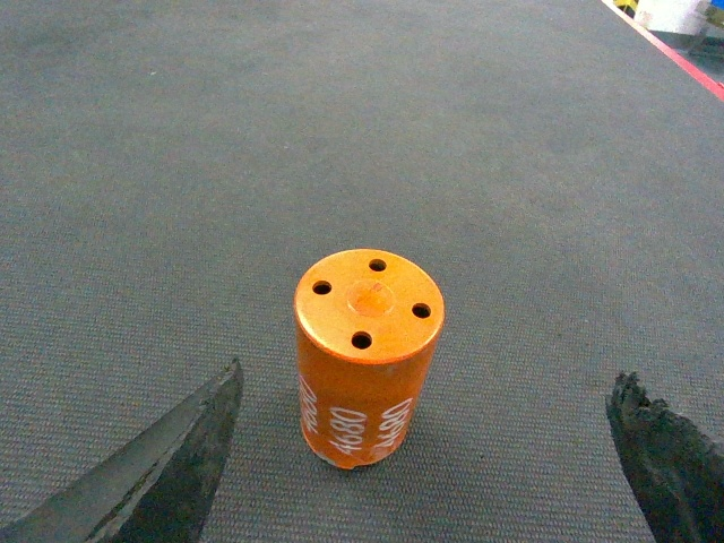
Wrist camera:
How far is the point at x=324, y=241 from where the picture was taken? Measure in cm. No need to be exact. Return JSON.

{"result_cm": 27}

The point at x=423, y=338 vs the point at x=286, y=261: is the first one nearer the camera? Return JSON.

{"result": true}

the point at x=402, y=128 vs the point at x=59, y=458, which is further away
Return JSON.

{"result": "point at x=402, y=128"}

What is the distance between the camera and the point at x=156, y=208? Measure in cm. No need to be exact. Return JSON.

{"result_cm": 28}

